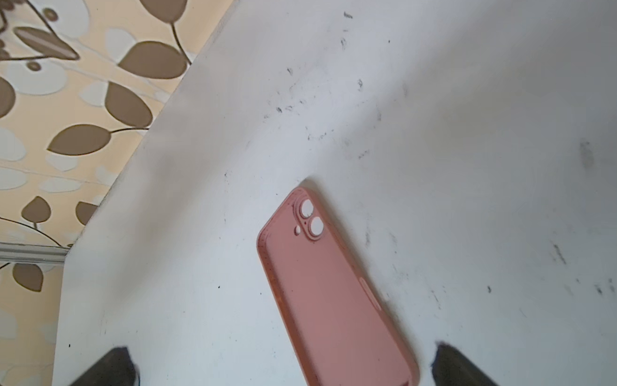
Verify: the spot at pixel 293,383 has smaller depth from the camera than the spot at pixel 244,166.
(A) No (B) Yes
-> B
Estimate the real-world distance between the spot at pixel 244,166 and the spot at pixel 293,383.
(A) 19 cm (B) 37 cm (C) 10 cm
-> A
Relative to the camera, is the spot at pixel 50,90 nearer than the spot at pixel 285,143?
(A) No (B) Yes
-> A
